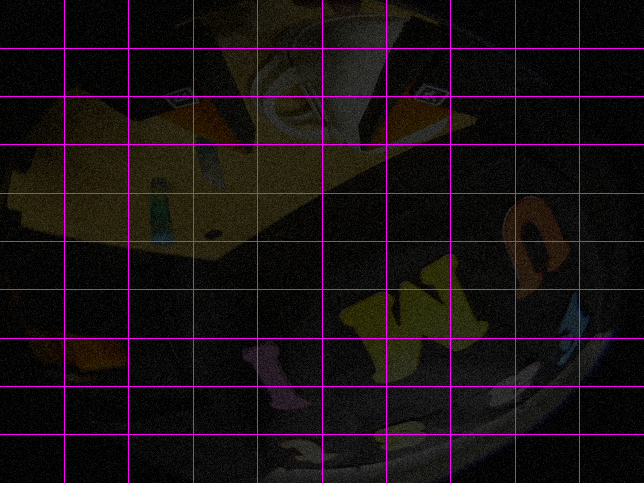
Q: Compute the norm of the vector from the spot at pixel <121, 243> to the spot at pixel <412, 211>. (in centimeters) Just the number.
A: 76.0
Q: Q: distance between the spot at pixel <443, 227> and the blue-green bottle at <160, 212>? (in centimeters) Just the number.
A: 61.3
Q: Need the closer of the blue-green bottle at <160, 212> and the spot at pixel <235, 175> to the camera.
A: blue-green bottle at <160, 212>
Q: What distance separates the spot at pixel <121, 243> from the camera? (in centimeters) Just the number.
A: 35.2
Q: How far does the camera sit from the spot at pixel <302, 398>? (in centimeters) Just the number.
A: 49.2
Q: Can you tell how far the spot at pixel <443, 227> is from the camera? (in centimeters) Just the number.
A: 49.8
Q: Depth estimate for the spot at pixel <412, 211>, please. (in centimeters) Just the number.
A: 52.3
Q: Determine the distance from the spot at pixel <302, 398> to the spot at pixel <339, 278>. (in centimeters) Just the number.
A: 46.2
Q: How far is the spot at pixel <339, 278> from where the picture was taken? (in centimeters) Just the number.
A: 53.8
